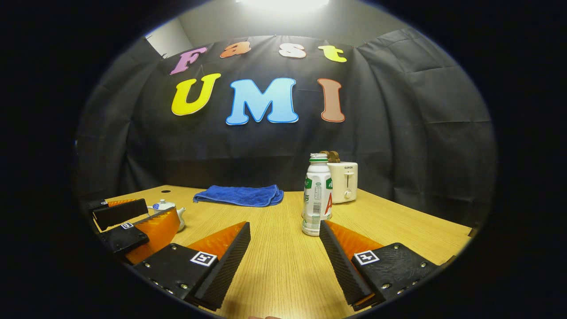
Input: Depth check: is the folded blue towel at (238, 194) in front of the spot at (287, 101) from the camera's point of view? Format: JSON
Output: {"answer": true}
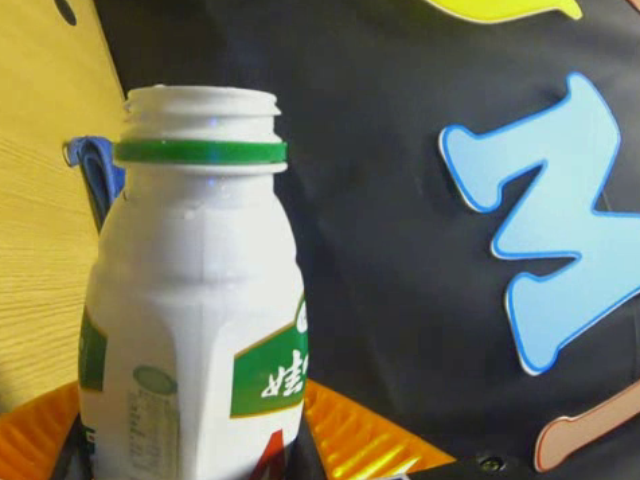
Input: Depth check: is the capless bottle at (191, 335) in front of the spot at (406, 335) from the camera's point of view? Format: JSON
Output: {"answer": true}
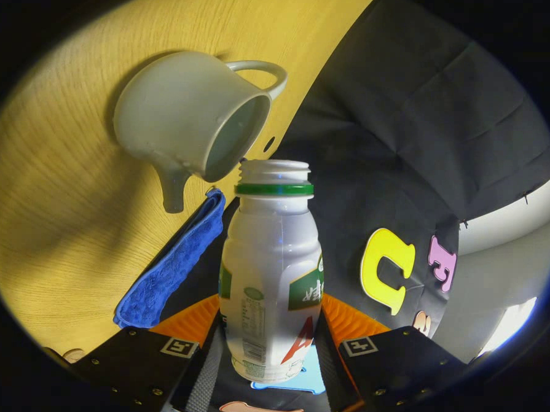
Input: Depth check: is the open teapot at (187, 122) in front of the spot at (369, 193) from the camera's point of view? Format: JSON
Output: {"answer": true}
